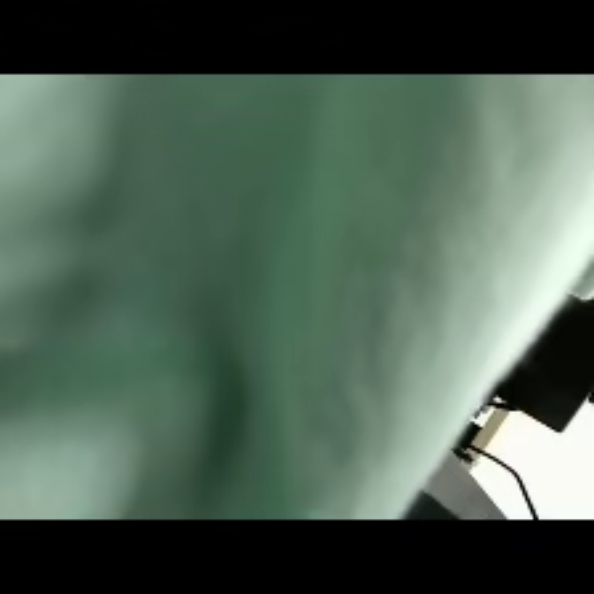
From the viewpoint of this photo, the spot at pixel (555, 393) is 19.8 inches away.
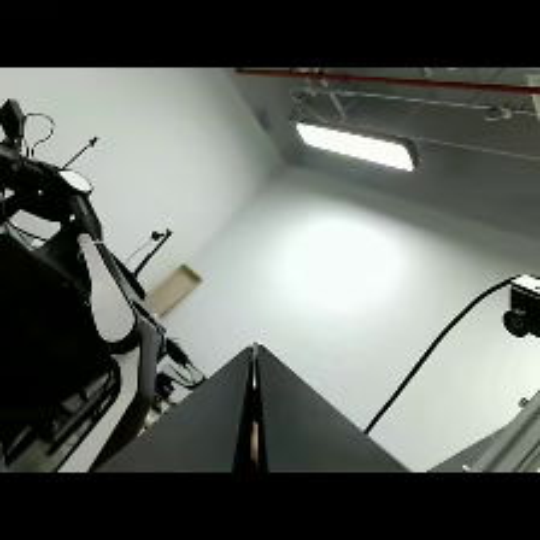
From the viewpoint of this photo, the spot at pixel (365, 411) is 136.9 inches away.
